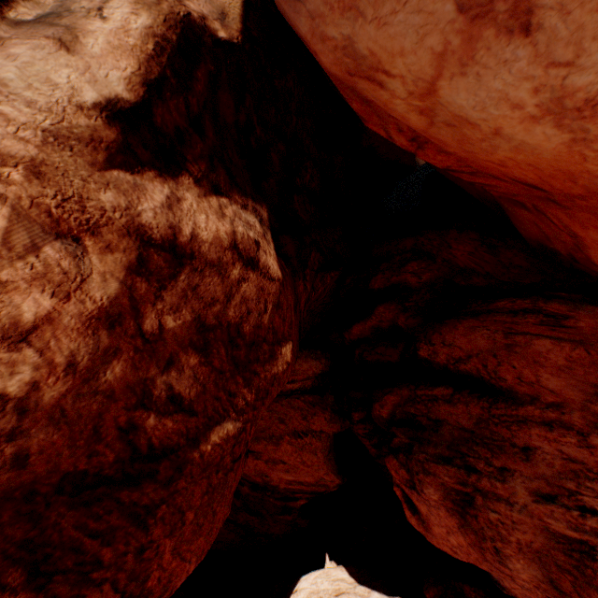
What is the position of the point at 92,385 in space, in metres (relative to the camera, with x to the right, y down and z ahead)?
(-2.28, 0.95, 3.29)

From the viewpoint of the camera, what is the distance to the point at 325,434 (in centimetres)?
1239

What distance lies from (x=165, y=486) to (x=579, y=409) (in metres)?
7.67

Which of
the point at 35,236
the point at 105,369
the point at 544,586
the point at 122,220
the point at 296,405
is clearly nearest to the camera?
the point at 35,236

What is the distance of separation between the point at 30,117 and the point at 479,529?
32.6ft

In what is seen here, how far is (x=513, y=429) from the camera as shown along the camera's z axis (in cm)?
619

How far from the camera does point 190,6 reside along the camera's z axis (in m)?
4.77

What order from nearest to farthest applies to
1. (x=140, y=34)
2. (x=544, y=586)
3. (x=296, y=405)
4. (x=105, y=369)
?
(x=105, y=369)
(x=140, y=34)
(x=544, y=586)
(x=296, y=405)

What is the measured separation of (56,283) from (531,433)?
8.29 metres

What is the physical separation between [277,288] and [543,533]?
694 centimetres

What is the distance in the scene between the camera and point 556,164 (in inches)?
129

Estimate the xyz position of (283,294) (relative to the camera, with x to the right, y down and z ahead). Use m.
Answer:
(-0.34, -0.09, 6.64)

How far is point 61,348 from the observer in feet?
9.96

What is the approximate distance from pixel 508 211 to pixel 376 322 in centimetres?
451

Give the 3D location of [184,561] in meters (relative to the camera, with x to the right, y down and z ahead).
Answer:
(-2.17, 4.96, 5.66)

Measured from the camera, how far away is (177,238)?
4.31 meters

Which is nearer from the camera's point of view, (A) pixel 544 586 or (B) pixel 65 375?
(B) pixel 65 375

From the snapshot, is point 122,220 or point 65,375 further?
point 122,220

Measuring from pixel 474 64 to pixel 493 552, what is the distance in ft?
27.5

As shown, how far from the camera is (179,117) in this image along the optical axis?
459 centimetres

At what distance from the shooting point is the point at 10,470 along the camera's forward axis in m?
2.84

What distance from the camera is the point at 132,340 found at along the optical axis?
3.70m

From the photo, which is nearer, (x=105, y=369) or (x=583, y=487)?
(x=105, y=369)
